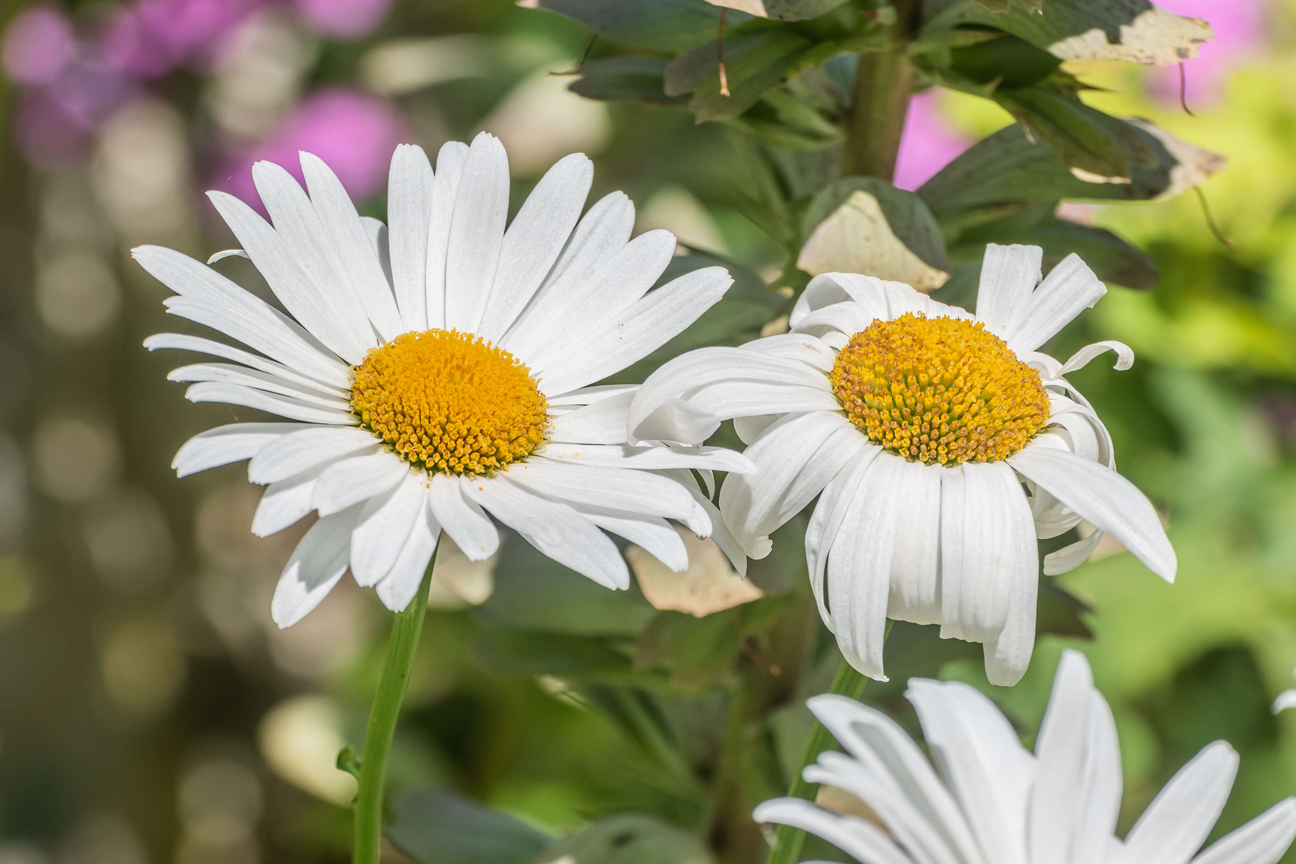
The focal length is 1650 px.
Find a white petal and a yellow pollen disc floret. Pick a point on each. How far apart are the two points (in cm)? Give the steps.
White petal: pixel (240, 314), depth ≈ 19.1 cm
Yellow pollen disc floret: pixel (938, 391), depth ≈ 18.7 cm
Difference in the image plane ≈ 8.1 cm
Depth difference = 19.1 − 18.7 = 0.4 cm
Distance = √(difference in the image plane² + depth difference²) = √(8.1² + 0.4²) = 8.1 cm
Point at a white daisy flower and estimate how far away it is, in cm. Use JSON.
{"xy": [439, 372], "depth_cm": 19.6}
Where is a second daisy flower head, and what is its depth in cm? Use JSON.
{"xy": [918, 451], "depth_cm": 18.6}
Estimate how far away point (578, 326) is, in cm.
20.9
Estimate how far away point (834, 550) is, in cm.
17.8
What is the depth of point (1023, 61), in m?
0.219
